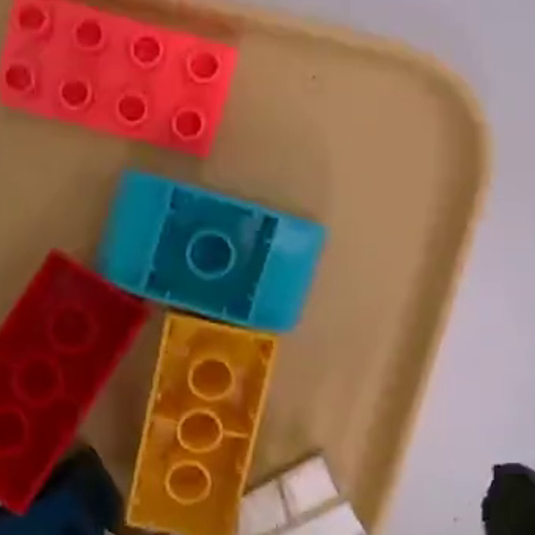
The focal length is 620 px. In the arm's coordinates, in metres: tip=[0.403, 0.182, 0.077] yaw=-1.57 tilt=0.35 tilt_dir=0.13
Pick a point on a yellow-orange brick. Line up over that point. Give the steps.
Yellow-orange brick: at (203, 427)
Spot straight below the gripper: (206, 370)
Offset right in the picture ≈ -0.001 m
Offset up in the picture ≈ -0.017 m
Picture right, in the arm's axes = (cos(yaw), sin(yaw)) = (cos(-1.57), sin(-1.57)) = (0.001, -1.000)
Picture up, in the arm's axes = (-sin(yaw), cos(yaw)) = (1.000, 0.001)
Move = offset right * picture right + offset up * picture up = -0.001 * (0.001, -1.000) + (-0.017) * (1.000, 0.001) = (-0.017, 0.001) m
Goal = tip + move = (0.403, 0.182) + (-0.017, 0.001) = (0.386, 0.183) m
Distance to move = sqrt((-0.017)^2 + 0.001^2) = 0.017 m
Already lined up (within 0.02 m)? 0.017 < 0.02, so yes
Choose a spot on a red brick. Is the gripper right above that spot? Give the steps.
Red brick: at (118, 72)
Spot straight below the gripper: (206, 370)
Offset right in the picture ≈ -0.024 m
Offset up in the picture ≈ 0.085 m
Picture right, in the arm's axes = (cos(yaw), sin(yaw)) = (cos(-1.57), sin(-1.57)) = (0.001, -1.000)
Picture up, in the arm's axes = (-sin(yaw), cos(yaw)) = (1.000, 0.001)
Move = offset right * picture right + offset up * picture up = -0.024 * (0.001, -1.000) + 0.085 * (1.000, 0.001) = (0.085, 0.024) m
Goal = tip + move = (0.403, 0.182) + (0.085, 0.024) = (0.488, 0.206) m
Distance to move = sqrt(0.085^2 + 0.024^2) = 0.088 m
Lined up (within 0.02 m)? 0.088 >= 0.02, so no
